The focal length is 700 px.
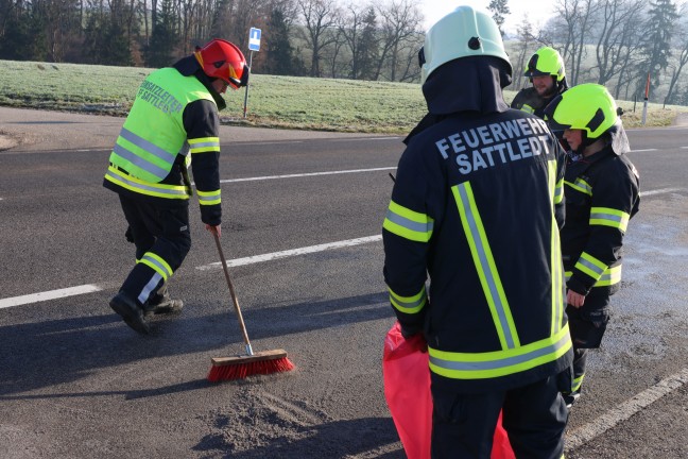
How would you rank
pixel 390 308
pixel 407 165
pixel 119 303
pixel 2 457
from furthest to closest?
1. pixel 390 308
2. pixel 119 303
3. pixel 2 457
4. pixel 407 165

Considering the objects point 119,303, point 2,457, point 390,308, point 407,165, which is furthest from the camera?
point 390,308

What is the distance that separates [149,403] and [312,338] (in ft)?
4.63

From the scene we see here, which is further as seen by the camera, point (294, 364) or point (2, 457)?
point (294, 364)

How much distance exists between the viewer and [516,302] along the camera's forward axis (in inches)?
95.0

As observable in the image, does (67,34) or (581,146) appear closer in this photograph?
(581,146)

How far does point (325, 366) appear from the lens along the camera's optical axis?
4645 millimetres

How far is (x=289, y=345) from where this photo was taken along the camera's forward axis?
4938 mm

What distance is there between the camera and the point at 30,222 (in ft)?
24.4

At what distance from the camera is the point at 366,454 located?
11.9 feet

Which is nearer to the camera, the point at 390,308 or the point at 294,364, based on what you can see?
the point at 294,364

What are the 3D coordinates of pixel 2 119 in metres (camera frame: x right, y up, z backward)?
(-8.05, 2.59, -16.62)

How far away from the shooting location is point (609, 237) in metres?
3.58

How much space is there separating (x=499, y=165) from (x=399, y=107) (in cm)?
2795

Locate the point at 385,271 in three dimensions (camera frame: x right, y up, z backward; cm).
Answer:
(15, -15, -255)

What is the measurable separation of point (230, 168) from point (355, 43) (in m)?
67.2

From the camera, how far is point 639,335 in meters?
5.50

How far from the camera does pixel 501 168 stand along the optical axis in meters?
2.36

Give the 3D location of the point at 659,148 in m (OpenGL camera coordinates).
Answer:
(8.26, 2.12, -18.42)

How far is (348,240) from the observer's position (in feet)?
25.1

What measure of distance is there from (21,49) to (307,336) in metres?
55.6

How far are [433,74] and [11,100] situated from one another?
21537 mm

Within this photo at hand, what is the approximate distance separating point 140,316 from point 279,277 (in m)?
1.77
